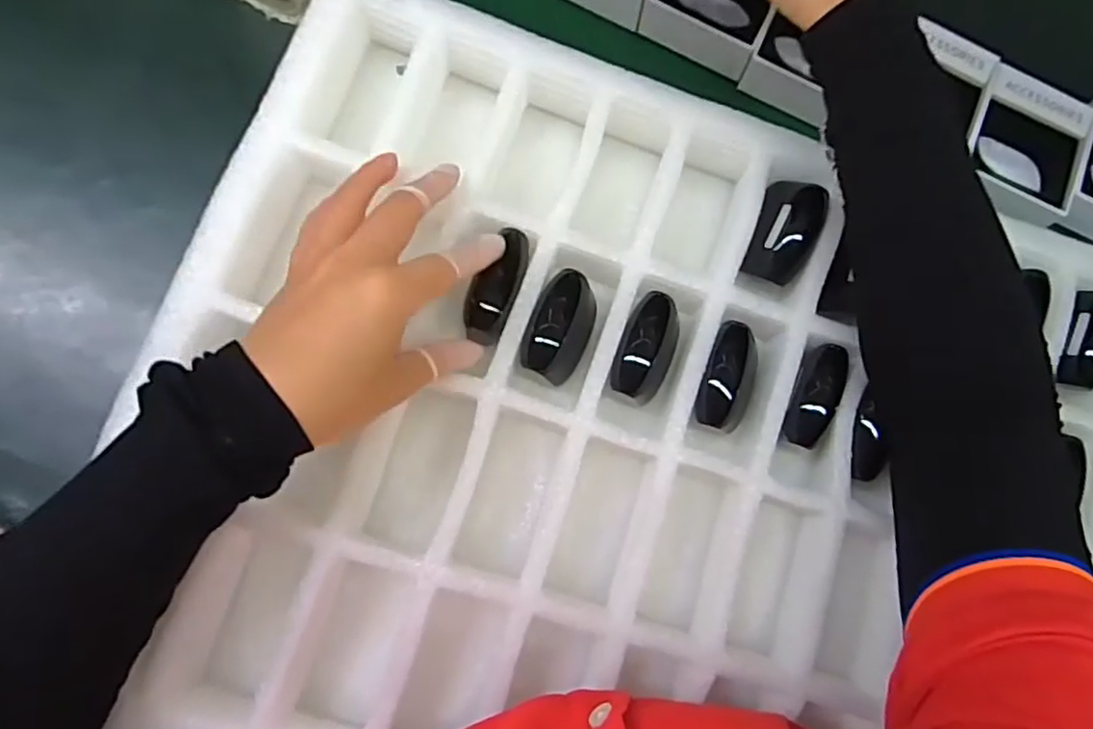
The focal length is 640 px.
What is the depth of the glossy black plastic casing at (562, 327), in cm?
36.1
